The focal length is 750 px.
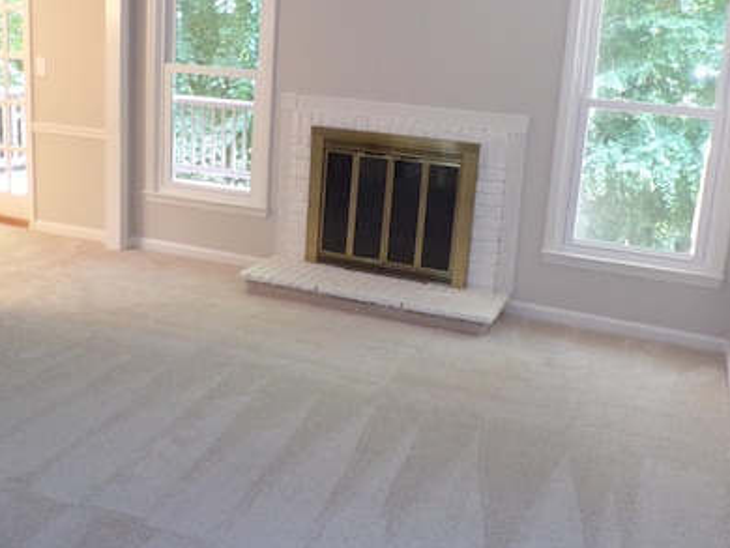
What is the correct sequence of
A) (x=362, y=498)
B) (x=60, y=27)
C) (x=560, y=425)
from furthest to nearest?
(x=60, y=27) → (x=560, y=425) → (x=362, y=498)

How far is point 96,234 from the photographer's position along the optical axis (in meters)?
5.35

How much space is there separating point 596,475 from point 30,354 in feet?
8.13

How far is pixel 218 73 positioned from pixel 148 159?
79cm

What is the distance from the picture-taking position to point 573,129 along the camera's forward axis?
13.1 feet

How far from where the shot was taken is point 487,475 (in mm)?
2700

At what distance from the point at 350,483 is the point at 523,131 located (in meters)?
2.26

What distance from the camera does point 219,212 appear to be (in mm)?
4943

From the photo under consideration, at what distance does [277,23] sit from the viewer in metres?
4.46

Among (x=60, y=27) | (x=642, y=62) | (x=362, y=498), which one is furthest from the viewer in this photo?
(x=60, y=27)

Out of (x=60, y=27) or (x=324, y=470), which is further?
(x=60, y=27)

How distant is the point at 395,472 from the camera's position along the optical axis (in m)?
2.69

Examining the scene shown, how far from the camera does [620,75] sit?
12.7 ft

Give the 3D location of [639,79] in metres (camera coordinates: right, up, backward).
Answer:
(1.44, 1.02, -3.85)

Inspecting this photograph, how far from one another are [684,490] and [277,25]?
10.9 ft

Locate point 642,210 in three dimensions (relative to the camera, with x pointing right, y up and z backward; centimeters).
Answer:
(150, 35, -402)

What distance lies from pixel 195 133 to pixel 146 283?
1.09 m

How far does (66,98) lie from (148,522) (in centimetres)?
377

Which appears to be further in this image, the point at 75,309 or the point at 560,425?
the point at 75,309

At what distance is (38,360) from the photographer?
341 cm

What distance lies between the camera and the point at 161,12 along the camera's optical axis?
474cm

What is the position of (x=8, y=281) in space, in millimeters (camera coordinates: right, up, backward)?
(-2086, -37, -4416)
